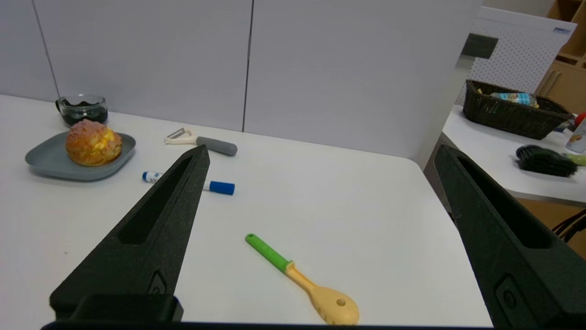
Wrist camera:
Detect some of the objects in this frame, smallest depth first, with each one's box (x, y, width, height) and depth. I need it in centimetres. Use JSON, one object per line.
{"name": "green and yellow spoon", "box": [245, 234, 114, 91], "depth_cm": 31.7}
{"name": "round bread bun", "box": [65, 119, 57, 47], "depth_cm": 45.9}
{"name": "blue and white marker", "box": [142, 171, 93, 24], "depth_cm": 46.5}
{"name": "gray plate", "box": [25, 132, 111, 49], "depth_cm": 47.2}
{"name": "glass cup", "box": [55, 94, 53, 32], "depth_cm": 55.2}
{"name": "gray handled peeler", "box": [165, 128, 73, 28], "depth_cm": 56.7}
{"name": "dark woven basket", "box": [463, 80, 109, 60], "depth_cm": 98.5}

